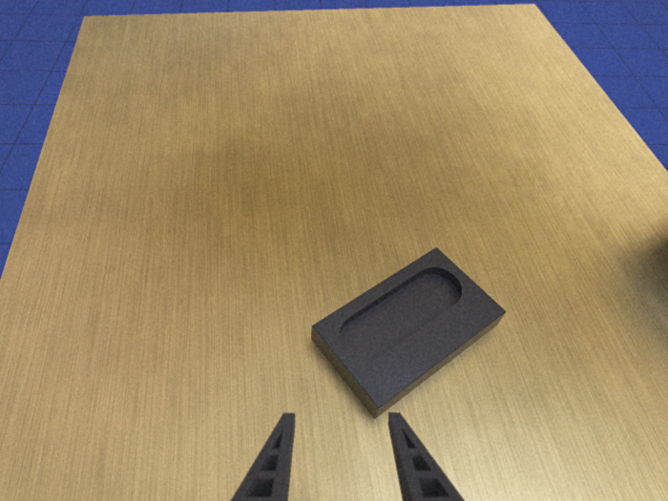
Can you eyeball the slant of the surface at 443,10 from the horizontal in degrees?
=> 1 deg
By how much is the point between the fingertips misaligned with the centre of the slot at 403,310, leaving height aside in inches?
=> 3.0 inches
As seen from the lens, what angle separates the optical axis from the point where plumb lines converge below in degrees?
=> 38 deg
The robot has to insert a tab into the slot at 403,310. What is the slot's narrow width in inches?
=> 1.0 inches
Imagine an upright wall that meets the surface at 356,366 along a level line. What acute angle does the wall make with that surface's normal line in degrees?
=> 0 deg
